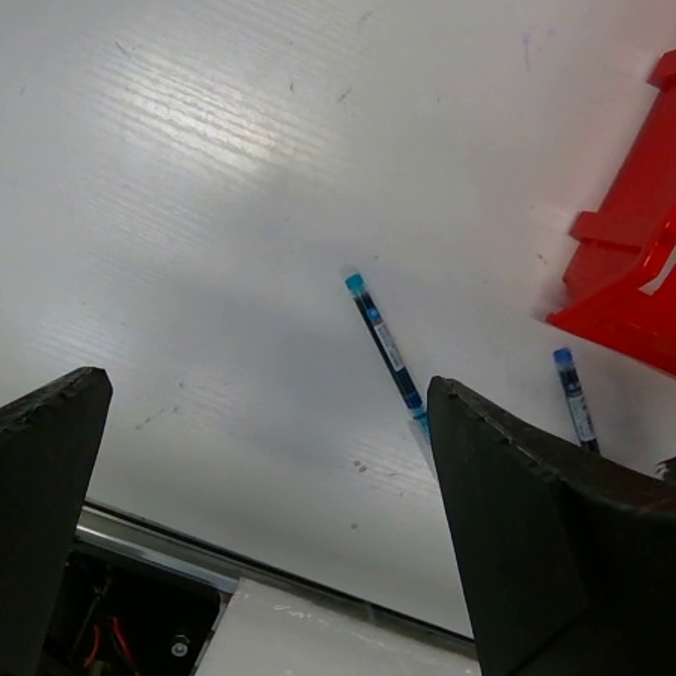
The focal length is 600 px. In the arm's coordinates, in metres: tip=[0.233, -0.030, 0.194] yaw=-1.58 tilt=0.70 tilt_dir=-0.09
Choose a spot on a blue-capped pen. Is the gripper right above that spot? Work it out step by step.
Blue-capped pen: pixel (356, 287)
Where the gripper would land: (257, 286)
Offset right in the picture ≈ 0.055 m
Offset up in the picture ≈ 0.000 m
Picture right, in the arm's axes = (cos(yaw), sin(yaw)) = (cos(-1.58), sin(-1.58)) = (-0.009, -1.000)
Picture up, in the arm's axes = (-sin(yaw), cos(yaw)) = (1.000, -0.009)
Move = offset right × picture right + offset up × picture up = 0.055 × (-0.009, -1.000) + 0.000 × (1.000, -0.009) = (0.000, -0.055) m
Target = tip + move = (0.233, -0.030) + (0.000, -0.055) = (0.233, -0.085) m
Distance to move = √(0.000² + (-0.055)²) = 0.055 m
Lined up (within 0.02 m)? 0.055 ≥ 0.02, so no
